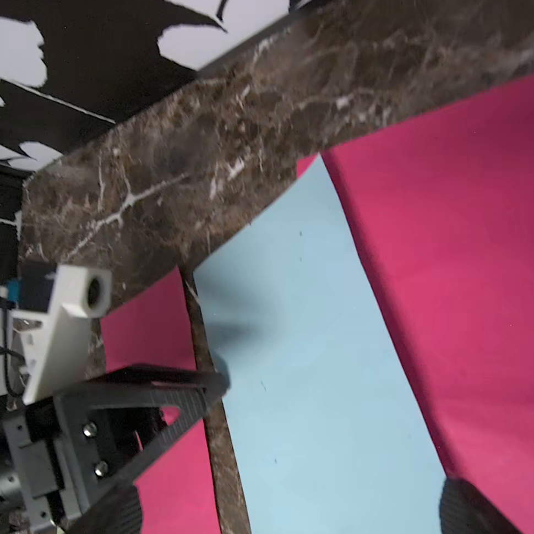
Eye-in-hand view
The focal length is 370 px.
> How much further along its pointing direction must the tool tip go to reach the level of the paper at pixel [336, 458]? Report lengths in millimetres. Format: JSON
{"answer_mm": 87}
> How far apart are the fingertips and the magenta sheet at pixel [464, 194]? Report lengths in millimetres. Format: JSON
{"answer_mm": 152}
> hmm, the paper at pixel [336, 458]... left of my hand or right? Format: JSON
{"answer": "right"}
